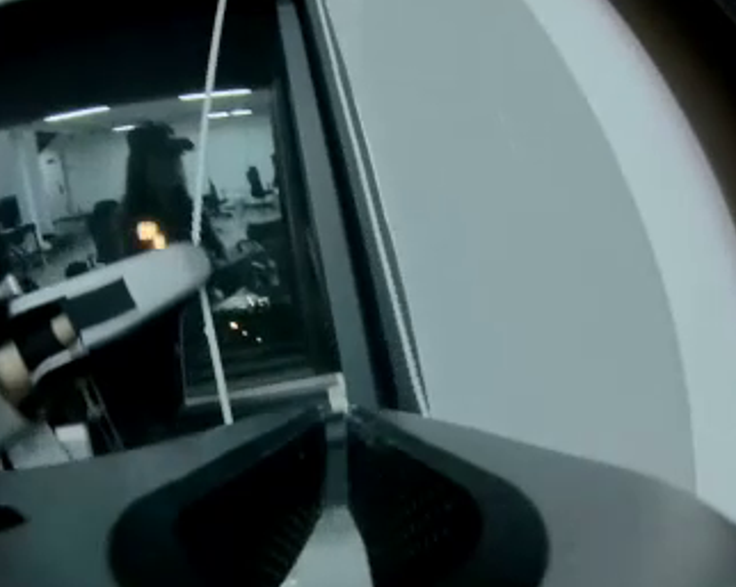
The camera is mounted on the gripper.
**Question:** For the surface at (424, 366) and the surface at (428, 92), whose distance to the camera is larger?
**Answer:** The surface at (424, 366).

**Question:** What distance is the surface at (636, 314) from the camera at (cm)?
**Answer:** Around 13.3 centimeters.

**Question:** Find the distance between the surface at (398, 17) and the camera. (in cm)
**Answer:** Around 24.6 centimeters.

